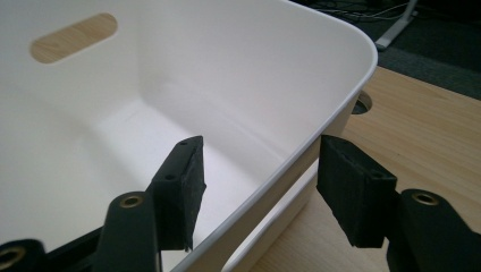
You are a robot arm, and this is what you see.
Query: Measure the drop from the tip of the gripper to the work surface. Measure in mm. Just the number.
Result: 129
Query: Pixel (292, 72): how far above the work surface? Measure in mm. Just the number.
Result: 83
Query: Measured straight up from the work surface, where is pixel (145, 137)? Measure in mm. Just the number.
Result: 0
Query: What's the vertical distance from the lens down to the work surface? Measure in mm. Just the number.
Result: 221
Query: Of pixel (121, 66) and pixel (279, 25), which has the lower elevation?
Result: pixel (121, 66)
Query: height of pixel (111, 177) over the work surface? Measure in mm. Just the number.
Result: 0
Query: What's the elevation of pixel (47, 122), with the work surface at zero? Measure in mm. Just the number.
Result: 38
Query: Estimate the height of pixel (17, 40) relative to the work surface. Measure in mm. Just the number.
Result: 115
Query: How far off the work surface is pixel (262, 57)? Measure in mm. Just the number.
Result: 86
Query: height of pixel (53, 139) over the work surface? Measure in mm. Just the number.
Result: 23
